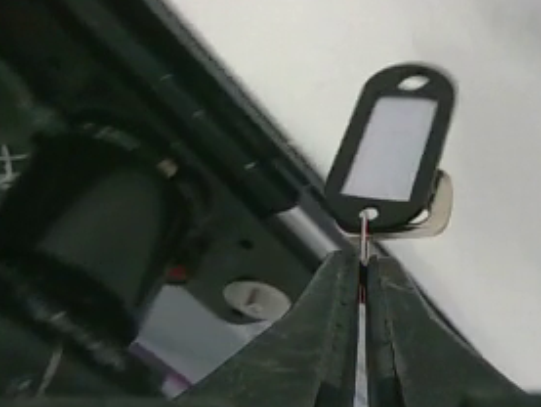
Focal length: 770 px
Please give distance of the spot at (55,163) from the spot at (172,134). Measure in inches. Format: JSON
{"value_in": 1.5}
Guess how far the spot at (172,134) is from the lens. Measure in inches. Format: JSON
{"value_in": 10.5}
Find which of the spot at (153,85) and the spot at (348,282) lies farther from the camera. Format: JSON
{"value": "spot at (153,85)"}
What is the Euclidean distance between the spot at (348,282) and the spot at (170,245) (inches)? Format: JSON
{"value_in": 6.0}
